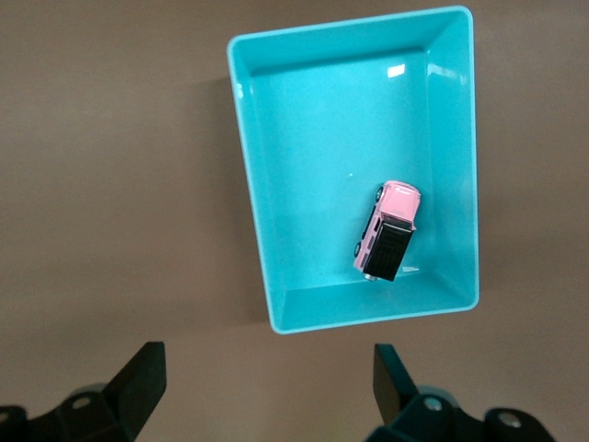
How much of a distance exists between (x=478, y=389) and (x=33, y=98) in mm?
747

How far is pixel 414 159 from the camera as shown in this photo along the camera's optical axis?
47.1 centimetres

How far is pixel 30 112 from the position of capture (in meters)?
0.445

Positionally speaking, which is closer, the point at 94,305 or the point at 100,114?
the point at 100,114

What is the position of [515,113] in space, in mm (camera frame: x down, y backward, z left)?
(-141, -458, -285)

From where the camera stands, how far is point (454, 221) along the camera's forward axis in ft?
1.429

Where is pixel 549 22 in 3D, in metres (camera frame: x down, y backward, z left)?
(-0.246, -0.435, -0.312)

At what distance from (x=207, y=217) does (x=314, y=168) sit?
0.158 meters

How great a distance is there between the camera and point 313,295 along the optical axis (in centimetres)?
48.9

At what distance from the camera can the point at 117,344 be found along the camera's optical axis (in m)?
0.518

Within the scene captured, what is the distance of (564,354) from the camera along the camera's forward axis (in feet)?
1.762

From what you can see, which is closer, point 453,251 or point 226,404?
point 453,251

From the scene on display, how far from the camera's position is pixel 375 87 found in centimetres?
45.0

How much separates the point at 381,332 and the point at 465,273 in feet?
0.531

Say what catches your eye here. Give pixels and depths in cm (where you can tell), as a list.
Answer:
- jeep (387,231): 43.7 cm
- bin (261,203)

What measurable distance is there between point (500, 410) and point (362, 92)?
413 millimetres

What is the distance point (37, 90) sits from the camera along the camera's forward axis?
44.0 cm

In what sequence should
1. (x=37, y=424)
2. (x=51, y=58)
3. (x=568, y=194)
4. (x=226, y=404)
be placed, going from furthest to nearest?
1. (x=226, y=404)
2. (x=568, y=194)
3. (x=51, y=58)
4. (x=37, y=424)
